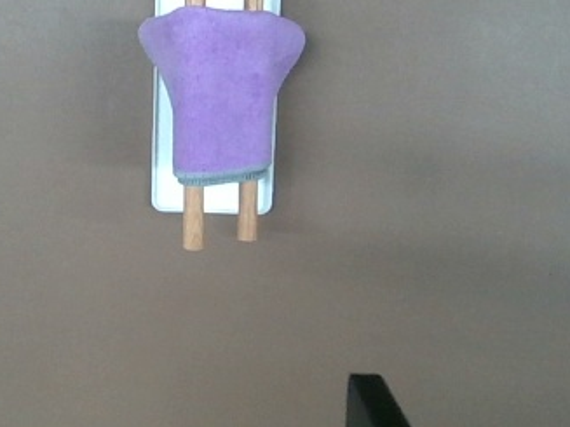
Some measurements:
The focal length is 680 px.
The depth of the towel @ column 222, row 89 is 45.7cm.
The spot at column 302, row 129 appears at a camera distance of 59.6cm.
Between the towel @ column 222, row 89 and the spot at column 544, row 14, the distance is 31.0cm.
The z-distance from the camera to the spot at column 508, row 49 is 60.0cm.
From the viewpoint of this photo, the spot at column 461, row 229 is 63.1cm away.
